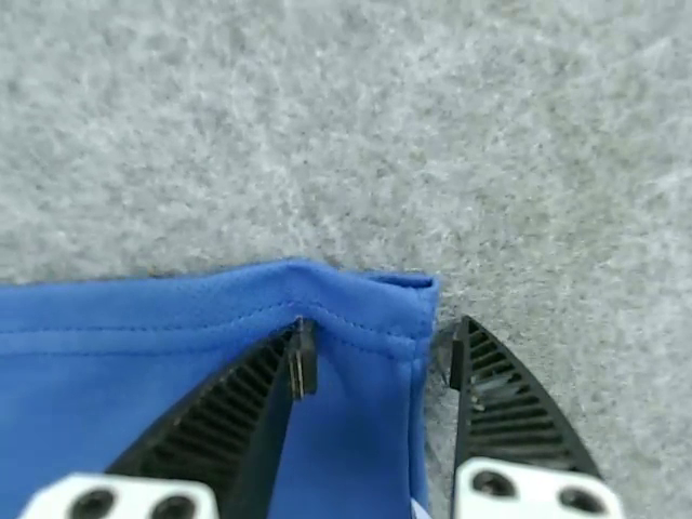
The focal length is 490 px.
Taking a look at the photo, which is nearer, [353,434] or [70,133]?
[70,133]

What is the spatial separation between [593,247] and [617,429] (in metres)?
0.06

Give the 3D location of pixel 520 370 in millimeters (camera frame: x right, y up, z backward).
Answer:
(38, -24, -102)

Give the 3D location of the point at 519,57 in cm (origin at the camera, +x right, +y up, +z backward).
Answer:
(3.9, 4.2, -10.6)

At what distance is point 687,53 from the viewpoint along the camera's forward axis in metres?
0.11

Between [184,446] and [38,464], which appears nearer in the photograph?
[184,446]

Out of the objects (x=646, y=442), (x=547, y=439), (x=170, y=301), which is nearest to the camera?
(x=547, y=439)

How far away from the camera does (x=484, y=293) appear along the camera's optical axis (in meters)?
0.12

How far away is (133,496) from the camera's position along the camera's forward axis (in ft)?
0.23

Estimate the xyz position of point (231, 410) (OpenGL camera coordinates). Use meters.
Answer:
(-0.020, -0.030, -0.094)

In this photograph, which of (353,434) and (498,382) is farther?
(353,434)

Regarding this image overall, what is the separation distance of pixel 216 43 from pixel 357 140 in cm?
3.5

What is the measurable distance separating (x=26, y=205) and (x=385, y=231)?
0.08 m

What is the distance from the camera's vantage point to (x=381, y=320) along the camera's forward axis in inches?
4.55

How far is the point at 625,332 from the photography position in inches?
5.08

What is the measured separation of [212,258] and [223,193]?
0.61 inches

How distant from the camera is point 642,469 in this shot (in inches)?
5.66

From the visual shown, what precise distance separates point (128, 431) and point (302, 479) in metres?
0.04

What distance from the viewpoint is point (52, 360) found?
113 mm

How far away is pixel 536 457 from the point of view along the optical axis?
3.16 inches

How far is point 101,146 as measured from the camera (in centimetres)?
10.4

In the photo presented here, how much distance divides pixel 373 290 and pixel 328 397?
1.22 inches

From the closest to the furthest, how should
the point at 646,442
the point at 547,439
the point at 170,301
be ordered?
the point at 547,439, the point at 170,301, the point at 646,442
